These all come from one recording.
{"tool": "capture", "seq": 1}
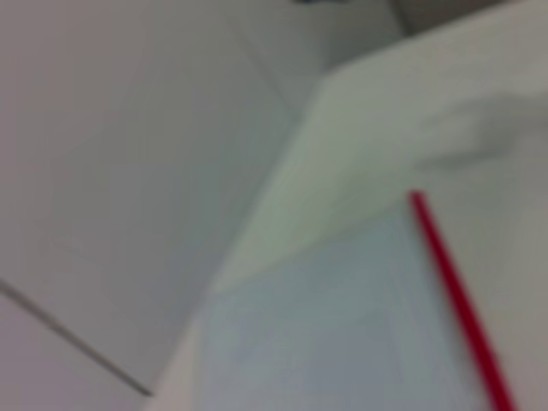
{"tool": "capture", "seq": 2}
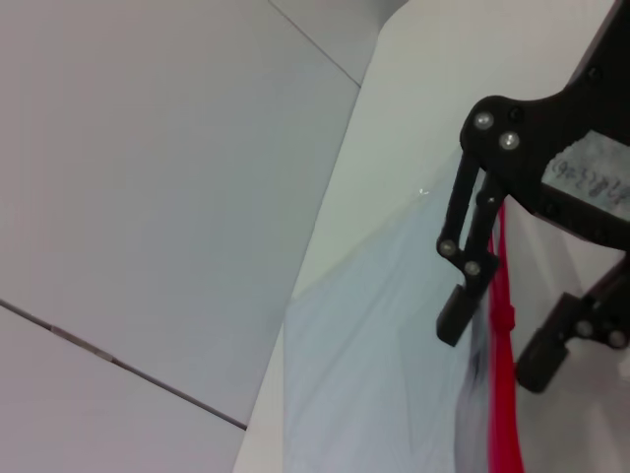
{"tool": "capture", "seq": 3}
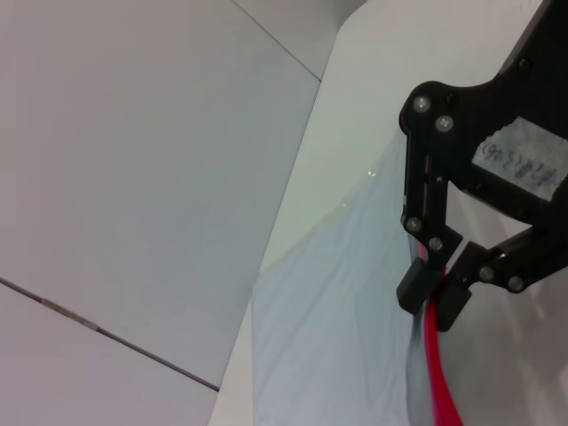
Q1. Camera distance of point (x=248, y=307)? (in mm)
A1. 471mm

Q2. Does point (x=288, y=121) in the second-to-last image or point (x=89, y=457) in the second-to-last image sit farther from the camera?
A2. point (x=288, y=121) in the second-to-last image

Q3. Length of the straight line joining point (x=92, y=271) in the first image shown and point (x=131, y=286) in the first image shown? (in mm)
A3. 39mm

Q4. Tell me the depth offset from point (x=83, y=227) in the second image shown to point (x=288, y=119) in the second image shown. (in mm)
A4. 123mm

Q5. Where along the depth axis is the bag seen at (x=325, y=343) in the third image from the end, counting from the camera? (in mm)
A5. 381mm

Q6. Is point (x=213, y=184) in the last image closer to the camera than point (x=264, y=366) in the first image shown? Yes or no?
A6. no

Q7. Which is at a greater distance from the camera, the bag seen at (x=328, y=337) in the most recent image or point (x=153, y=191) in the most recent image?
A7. point (x=153, y=191) in the most recent image

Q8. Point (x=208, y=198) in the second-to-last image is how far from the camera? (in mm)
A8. 462mm

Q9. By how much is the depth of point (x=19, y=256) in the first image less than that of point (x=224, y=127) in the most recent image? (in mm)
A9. 106mm

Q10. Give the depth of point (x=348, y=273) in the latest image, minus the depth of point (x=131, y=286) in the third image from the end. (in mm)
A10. -85mm

